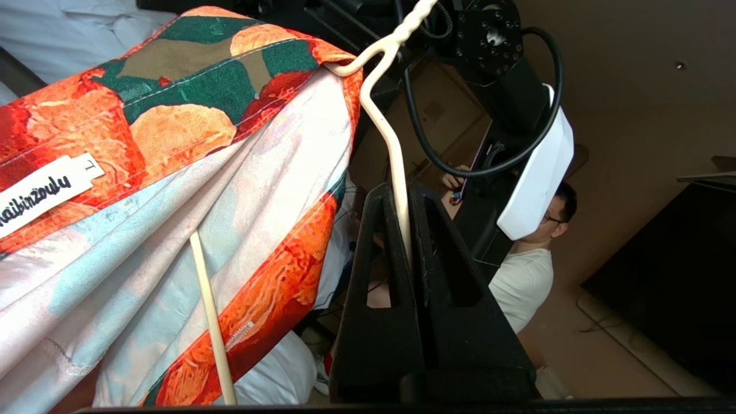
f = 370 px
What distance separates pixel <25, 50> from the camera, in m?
Approximately 1.30 meters.
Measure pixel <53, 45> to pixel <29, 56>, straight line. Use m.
Approximately 0.11 meters.
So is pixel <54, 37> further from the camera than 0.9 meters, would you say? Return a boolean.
True
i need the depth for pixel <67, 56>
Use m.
Approximately 1.29 meters.
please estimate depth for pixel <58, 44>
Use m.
Approximately 1.28 meters.
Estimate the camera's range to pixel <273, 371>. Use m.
Approximately 0.64 meters.
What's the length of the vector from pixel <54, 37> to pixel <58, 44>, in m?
Approximately 0.02 meters.
